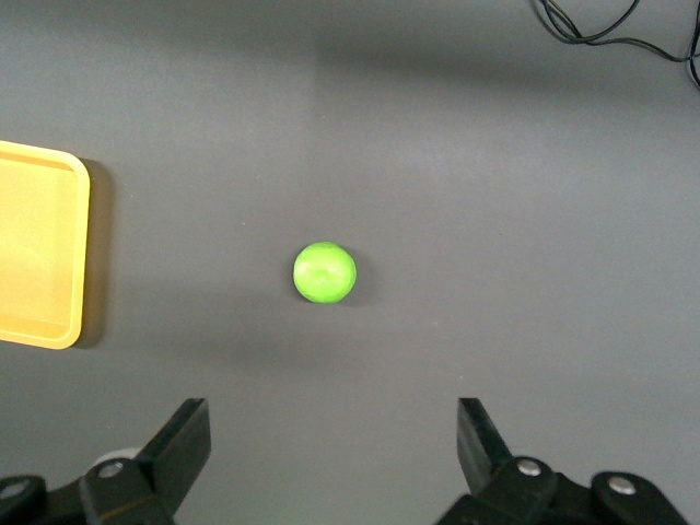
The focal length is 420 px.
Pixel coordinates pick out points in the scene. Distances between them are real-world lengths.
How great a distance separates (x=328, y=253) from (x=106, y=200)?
1.036ft

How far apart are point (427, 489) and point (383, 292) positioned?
304 millimetres

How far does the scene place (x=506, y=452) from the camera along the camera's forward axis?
11.6 cm

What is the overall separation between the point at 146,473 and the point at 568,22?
2.020 ft

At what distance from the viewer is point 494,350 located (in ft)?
1.900

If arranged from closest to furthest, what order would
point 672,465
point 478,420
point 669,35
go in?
1. point 478,420
2. point 669,35
3. point 672,465

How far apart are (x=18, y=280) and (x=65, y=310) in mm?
75

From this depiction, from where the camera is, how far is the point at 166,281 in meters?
0.579

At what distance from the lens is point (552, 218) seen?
0.547 m

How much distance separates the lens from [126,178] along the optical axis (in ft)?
1.829

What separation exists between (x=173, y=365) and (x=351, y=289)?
0.278 m

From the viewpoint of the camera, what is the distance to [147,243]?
57.1cm

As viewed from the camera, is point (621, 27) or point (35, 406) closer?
point (621, 27)

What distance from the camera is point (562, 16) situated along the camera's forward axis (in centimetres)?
50.8

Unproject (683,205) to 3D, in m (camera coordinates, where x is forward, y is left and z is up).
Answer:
(0.539, -0.424, 0.076)

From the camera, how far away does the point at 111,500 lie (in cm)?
9.3

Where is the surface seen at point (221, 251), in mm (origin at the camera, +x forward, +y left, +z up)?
(569, 177, 18)

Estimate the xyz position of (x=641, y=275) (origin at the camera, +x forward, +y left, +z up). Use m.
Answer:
(0.555, -0.382, -0.014)

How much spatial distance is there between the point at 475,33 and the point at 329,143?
0.730 feet

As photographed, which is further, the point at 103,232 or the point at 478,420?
the point at 103,232

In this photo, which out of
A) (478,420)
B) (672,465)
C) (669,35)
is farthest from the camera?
(672,465)

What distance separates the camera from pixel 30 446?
62.9 cm
